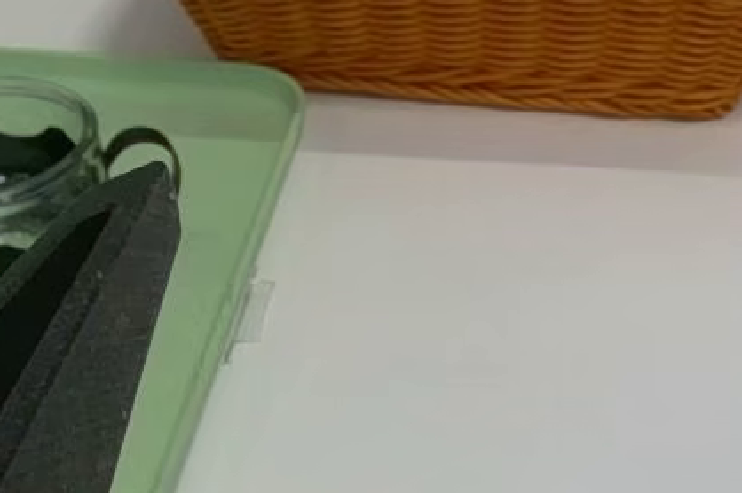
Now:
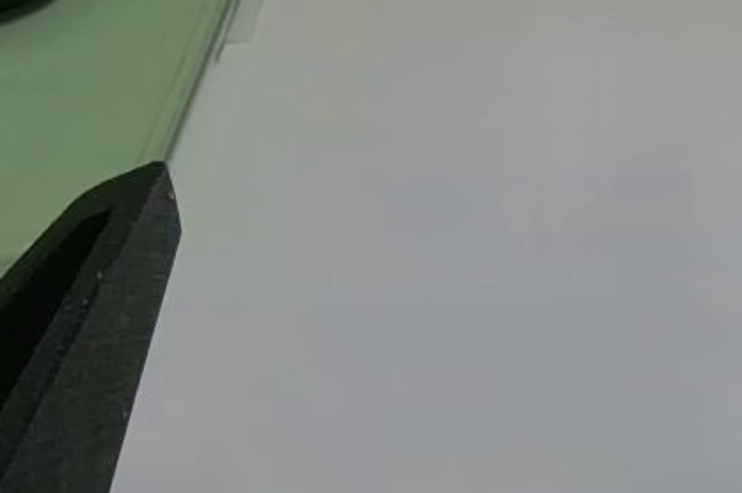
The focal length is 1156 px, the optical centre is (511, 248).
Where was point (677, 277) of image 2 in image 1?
out of view
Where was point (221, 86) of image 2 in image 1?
[229, 388]
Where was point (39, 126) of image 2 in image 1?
hidden
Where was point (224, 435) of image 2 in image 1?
out of view
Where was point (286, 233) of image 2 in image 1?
out of view
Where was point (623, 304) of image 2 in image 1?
out of view
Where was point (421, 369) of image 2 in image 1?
out of view
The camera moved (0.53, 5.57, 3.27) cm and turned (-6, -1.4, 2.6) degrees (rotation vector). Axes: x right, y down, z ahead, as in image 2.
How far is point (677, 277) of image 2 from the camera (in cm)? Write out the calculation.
Match in image 1: out of view, so can't triangulate
Estimated depth ≈ 26.9 cm
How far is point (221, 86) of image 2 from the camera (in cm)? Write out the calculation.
Match in image 1: (229, 388)
Lens distortion: small
With the camera's turn undone = (229, 388) rotated by (6, 1.4, -2.6) degrees = (265, 278)
Parallax in y = 278 - 86 = 192 px
Pixels from centre = 278 - 248 = 30 px
Depth = (focal length · move down - pixels from centre · move ahead) / parallax = (1156 · 5.57 - 30 · 3.27) / 192 = (6438.92 - 98.1) / 192 = 6340.82 / 192 = 33.0 cm
